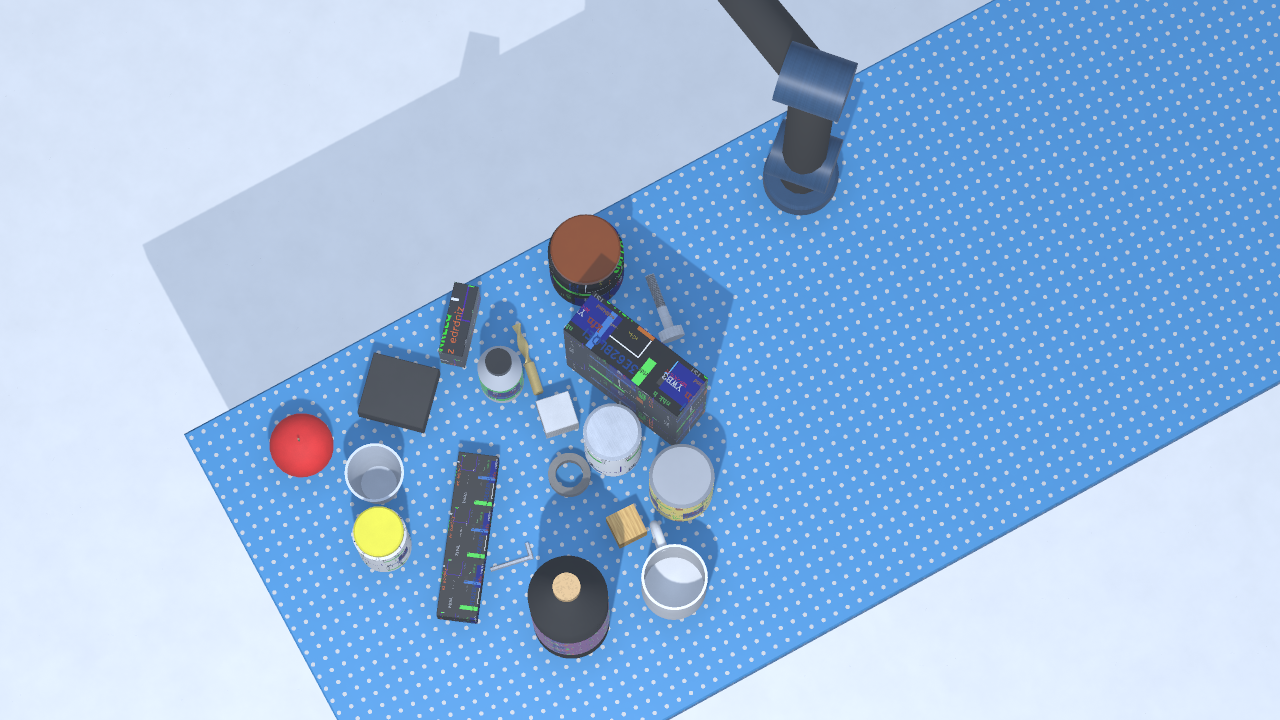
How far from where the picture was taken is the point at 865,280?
4.67m

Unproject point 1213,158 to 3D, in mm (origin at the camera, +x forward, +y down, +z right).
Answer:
(4696, -236, 673)

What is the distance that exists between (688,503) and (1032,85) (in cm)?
66.4

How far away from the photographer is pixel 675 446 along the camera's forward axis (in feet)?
14.84

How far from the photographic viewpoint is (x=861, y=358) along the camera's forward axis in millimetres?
4652

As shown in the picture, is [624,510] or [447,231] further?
[447,231]

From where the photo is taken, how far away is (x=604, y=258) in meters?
4.54

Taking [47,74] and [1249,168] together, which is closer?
[1249,168]

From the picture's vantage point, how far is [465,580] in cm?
456.7

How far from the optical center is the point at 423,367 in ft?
15.15

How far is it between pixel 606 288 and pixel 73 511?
42.39 inches

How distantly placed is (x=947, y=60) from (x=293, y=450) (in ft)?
2.94

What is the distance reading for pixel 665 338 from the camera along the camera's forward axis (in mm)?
4632

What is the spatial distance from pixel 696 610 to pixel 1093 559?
90.7 cm

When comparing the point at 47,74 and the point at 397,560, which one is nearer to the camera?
the point at 397,560

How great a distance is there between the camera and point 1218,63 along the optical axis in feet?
15.47

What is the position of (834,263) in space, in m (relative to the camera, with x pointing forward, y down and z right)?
(4.673, -0.113, 0.227)
